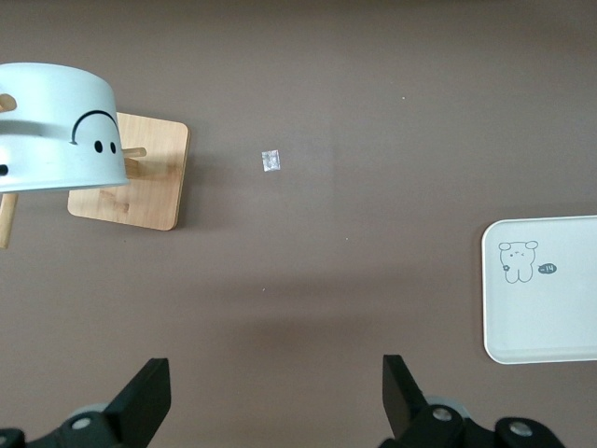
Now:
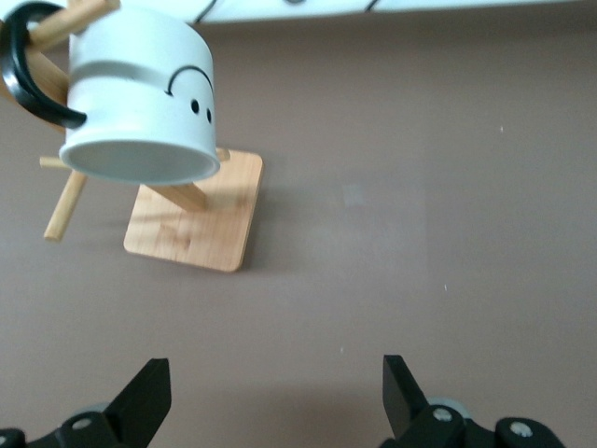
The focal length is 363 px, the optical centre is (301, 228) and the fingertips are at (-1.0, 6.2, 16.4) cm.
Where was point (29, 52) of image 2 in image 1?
out of view
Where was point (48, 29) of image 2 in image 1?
out of view
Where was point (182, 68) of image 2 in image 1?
[82, 117]
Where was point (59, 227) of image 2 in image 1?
[4, 239]
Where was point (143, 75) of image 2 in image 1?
[48, 131]
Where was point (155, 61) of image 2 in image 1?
[56, 117]
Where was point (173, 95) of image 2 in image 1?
[77, 143]
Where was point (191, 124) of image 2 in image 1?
[97, 163]
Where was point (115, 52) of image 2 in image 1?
[20, 113]
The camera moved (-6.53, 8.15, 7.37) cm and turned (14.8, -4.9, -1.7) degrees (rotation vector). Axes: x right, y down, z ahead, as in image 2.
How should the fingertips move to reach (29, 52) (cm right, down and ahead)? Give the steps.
Same point in image 1: out of view, so can't triangulate
Depth by eye: about 18.6 cm
Right of the camera: about -14.1 cm
Down from the camera: about -9.1 cm
Offset = (right, down, depth) - fingertips = (-14.1, -9.1, 18.6) - (-1.0, 6.2, 16.4) = (-13.1, -15.3, 2.2) cm
Is that point where the fingertips would close? no
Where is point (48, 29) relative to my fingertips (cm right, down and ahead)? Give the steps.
Same point in image 1: out of view, so can't triangulate
Depth by eye: about 17.4 cm
Right of the camera: about -12.3 cm
Down from the camera: about -9.6 cm
Offset = (right, down, depth) - fingertips = (-12.3, -9.6, 17.4) - (-1.0, 6.2, 16.4) = (-11.3, -15.8, 1.0) cm
Is that point where the fingertips would close? no
